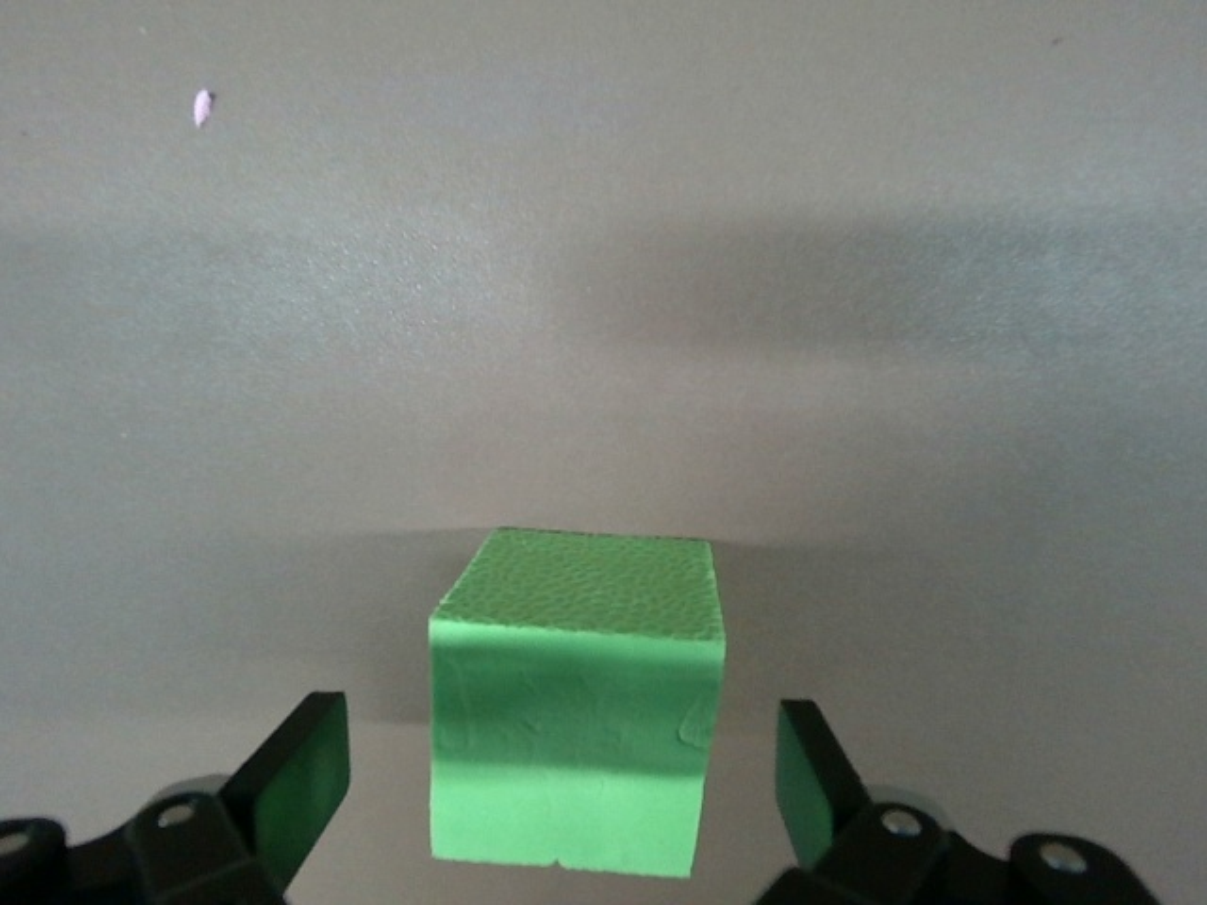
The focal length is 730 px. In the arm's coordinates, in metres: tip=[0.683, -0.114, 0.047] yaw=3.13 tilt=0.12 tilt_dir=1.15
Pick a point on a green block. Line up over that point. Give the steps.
Green block: at (579, 641)
Where the gripper would land: (563, 736)
Gap right in the image ≈ 0.005 m
Gap up in the image ≈ 0.027 m
Image right, in the arm's axes = (cos(yaw), sin(yaw)) = (cos(3.13), sin(3.13)) = (-1.000, 0.012)
Image up, in the arm's axes = (-sin(yaw), cos(yaw)) = (-0.012, -1.000)
Move = gap right × image right + gap up × image up = 0.005 × (-1.000, 0.012) + 0.027 × (-0.012, -1.000) = (-0.005, -0.027) m
Target = tip + move = (0.683, -0.114) + (-0.005, -0.027) = (0.678, -0.141) m
Distance to move = √((-0.005)² + (-0.027)²) = 0.027 m
Already lined up (within 0.02 m)? 0.027 ≥ 0.02, so no
